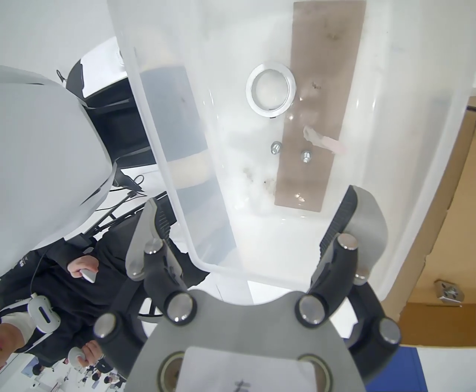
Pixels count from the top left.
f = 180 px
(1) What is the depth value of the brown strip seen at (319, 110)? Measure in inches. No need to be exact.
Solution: 7
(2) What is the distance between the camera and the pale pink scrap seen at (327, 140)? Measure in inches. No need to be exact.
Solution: 8
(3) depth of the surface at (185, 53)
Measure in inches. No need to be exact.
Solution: 7
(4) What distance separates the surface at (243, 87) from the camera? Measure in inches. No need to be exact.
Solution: 7
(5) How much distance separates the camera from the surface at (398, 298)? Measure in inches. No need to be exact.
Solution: 8
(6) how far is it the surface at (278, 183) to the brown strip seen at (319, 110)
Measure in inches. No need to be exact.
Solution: 4
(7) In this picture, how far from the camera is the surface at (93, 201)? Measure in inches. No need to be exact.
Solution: 12
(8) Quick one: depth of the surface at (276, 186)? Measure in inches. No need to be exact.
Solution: 9
